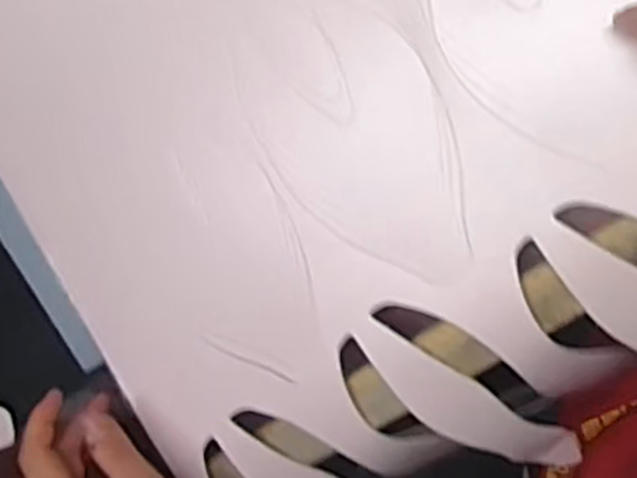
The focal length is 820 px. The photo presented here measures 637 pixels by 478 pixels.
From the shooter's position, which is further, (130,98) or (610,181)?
(130,98)

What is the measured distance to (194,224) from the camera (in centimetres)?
47.0

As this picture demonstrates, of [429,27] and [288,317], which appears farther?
[288,317]

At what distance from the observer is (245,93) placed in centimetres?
45.2

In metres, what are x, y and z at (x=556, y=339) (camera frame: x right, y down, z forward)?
(0.123, 0.052, 0.425)

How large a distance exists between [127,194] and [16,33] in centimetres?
11.8

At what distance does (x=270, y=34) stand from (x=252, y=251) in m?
0.12

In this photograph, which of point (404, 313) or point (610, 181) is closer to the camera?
point (610, 181)

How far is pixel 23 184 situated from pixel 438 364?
268mm

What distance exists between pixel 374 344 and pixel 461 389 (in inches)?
2.33

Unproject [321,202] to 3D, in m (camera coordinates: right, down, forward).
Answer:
(0.002, -0.020, 0.445)

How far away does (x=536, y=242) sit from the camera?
0.41 meters

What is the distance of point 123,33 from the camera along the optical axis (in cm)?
46.6

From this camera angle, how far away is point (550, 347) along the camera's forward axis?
0.43m

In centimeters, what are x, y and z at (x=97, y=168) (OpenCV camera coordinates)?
(-12.8, -4.1, 47.8)

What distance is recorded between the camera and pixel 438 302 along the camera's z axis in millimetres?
433

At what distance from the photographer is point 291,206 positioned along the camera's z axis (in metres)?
0.45

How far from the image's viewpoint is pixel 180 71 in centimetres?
46.0

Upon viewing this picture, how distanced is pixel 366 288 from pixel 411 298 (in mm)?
25

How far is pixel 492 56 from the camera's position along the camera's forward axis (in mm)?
405

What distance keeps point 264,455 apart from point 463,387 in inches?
4.80
